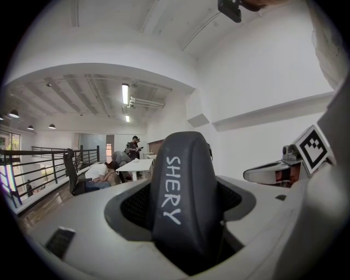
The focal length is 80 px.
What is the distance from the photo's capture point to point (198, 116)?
48.34 inches

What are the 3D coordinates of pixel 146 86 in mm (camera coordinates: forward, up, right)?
(2003, 1449, -862)

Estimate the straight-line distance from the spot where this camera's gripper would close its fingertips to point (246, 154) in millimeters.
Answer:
1146

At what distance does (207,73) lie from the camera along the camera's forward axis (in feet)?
3.84

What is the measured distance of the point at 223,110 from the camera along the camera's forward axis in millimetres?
1003

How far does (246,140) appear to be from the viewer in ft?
2.84

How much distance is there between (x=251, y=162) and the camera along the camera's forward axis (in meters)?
0.79

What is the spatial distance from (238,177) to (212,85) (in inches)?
54.98

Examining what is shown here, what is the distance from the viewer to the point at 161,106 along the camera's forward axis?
9.050 feet

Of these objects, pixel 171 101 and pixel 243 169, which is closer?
pixel 243 169

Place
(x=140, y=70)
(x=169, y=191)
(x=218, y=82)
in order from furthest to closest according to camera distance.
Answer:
(x=218, y=82)
(x=140, y=70)
(x=169, y=191)

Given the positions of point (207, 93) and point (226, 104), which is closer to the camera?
point (226, 104)

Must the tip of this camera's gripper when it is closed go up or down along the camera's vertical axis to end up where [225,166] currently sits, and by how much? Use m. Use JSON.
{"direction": "down", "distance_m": 0.336}

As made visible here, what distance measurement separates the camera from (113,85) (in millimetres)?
1604

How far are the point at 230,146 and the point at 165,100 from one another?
7.828 feet

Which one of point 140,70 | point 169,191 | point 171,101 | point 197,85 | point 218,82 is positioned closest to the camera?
point 169,191

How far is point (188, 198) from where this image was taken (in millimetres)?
63

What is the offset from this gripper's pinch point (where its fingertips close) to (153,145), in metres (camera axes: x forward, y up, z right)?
(3.483, -0.219, -1.070)

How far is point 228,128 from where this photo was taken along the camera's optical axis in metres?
1.06

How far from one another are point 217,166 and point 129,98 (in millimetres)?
2714

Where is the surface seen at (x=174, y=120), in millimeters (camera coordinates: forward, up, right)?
(2096, 479, -78)

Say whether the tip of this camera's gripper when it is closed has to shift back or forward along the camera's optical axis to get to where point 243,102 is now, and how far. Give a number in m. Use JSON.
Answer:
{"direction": "forward", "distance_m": 0.672}

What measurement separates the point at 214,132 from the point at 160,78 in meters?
1.12

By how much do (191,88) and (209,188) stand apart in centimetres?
148.5

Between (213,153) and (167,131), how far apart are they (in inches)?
61.58

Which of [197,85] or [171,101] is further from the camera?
[171,101]

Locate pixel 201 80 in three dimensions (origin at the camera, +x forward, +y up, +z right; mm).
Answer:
(1283, 1059, 419)
